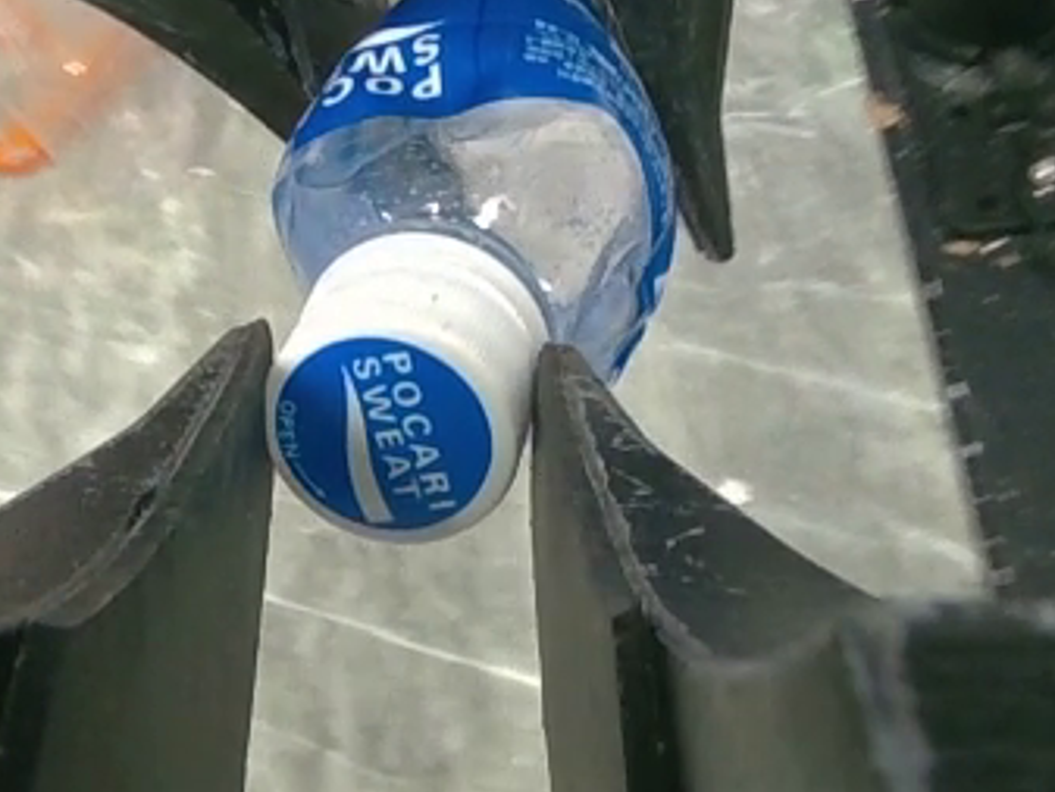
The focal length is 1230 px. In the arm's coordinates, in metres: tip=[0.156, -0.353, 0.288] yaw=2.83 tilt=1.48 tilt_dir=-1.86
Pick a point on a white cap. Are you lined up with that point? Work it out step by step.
White cap: at (408, 358)
Spot straight below the gripper: (413, 369)
Error right in the image ~ 0.005 m
Error up in the image ~ -0.008 m
Image right, in the arm's axes = (cos(yaw), sin(yaw)) = (cos(2.83), sin(2.83)) = (-0.952, 0.307)
Image up, in the arm's axes = (-sin(yaw), cos(yaw)) = (-0.307, -0.952)
Move = error right * image right + error up * image up = 0.005 * (-0.952, 0.307) + (-0.008) * (-0.307, -0.952) = (-0.002, 0.009) m
Goal = tip + move = (0.156, -0.353) + (-0.002, 0.009) = (0.154, -0.344) m
Distance to move = sqrt((-0.002)**2 + 0.009**2) = 0.009 m
Lined up (within 0.02 m)? 0.009 < 0.02, so yes
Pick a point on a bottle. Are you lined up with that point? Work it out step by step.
Bottle: at (477, 186)
Spot straight below the gripper: (413, 369)
Error right in the image ~ 0.008 m
Error up in the image ~ 0.026 m
Image right, in the arm's axes = (cos(yaw), sin(yaw)) = (cos(2.83), sin(2.83)) = (-0.952, 0.307)
Image up, in the arm's axes = (-sin(yaw), cos(yaw)) = (-0.307, -0.952)
Move = error right * image right + error up * image up = 0.008 * (-0.952, 0.307) + 0.026 * (-0.307, -0.952) = (-0.016, -0.022) m
Goal = tip + move = (0.156, -0.353) + (-0.016, -0.022) = (0.140, -0.375) m
Distance to move = sqrt((-0.016)**2 + (-0.022)**2) = 0.027 m
Lined up (within 0.02 m)? 0.027 >= 0.02, so no
